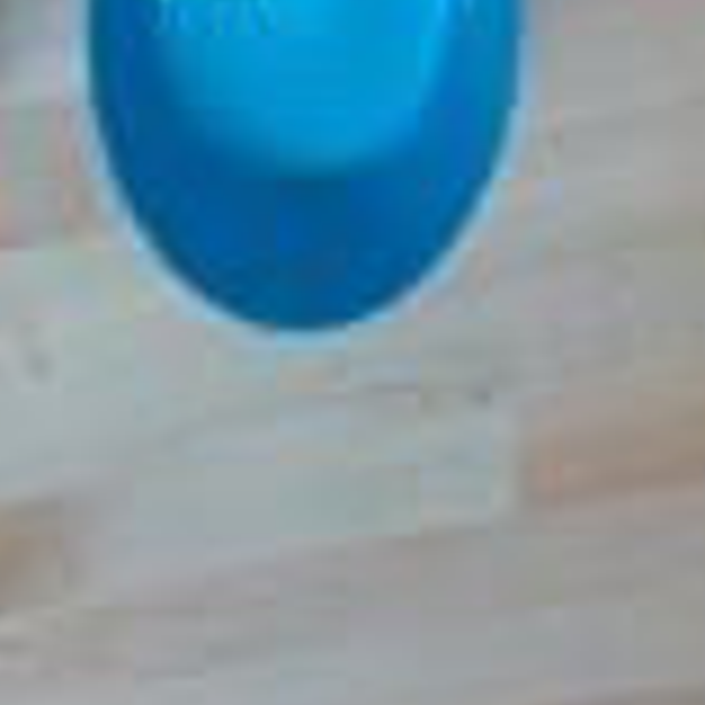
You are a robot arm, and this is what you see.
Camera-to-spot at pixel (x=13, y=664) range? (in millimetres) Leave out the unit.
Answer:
422
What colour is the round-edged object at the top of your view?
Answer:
Blue
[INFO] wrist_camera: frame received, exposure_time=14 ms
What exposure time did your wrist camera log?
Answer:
14 ms
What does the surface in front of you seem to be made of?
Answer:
Wood
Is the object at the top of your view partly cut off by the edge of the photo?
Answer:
Yes, the top edge of the photo cuts part of it off.
